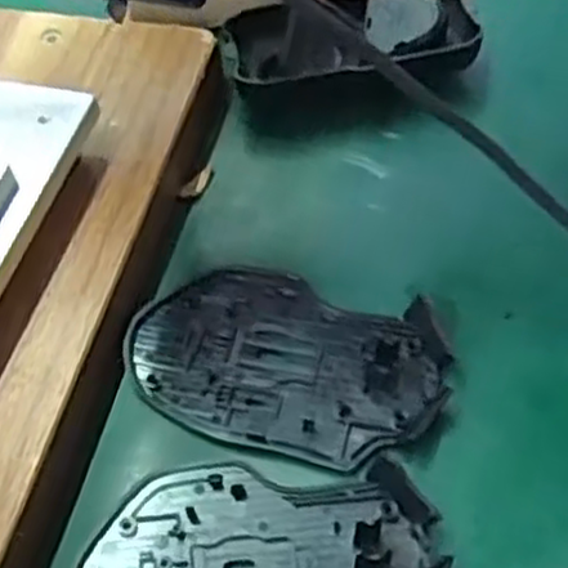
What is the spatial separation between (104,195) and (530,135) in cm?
19.2

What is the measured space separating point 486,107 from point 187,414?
20.1 centimetres

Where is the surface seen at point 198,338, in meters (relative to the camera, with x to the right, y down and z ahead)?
(-0.033, 0.021, 0.352)

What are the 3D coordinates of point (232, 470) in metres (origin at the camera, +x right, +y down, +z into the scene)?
(-0.018, 0.065, 0.320)

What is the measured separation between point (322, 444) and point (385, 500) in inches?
1.19

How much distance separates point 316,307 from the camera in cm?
36.1

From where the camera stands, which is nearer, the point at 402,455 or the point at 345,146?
the point at 402,455

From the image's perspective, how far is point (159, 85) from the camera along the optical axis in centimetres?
40.2

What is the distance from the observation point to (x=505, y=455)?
1.084 feet

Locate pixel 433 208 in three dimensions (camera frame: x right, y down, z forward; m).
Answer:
(0.063, -0.032, 0.393)

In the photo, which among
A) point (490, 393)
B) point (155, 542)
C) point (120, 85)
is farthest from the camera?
point (120, 85)

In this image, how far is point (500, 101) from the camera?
42.6cm

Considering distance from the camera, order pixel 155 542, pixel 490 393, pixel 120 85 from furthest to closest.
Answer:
pixel 120 85 → pixel 490 393 → pixel 155 542

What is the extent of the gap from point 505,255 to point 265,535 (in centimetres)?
15.3

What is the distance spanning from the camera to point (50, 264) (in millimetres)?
358

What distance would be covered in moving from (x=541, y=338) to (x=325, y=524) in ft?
0.376

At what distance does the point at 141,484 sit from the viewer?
1.041 feet

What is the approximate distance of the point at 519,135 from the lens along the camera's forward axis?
42.3 cm

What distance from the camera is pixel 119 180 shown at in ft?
1.219

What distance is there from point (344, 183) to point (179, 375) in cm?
11.9

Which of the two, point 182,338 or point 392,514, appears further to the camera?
point 182,338

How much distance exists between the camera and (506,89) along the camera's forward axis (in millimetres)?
425
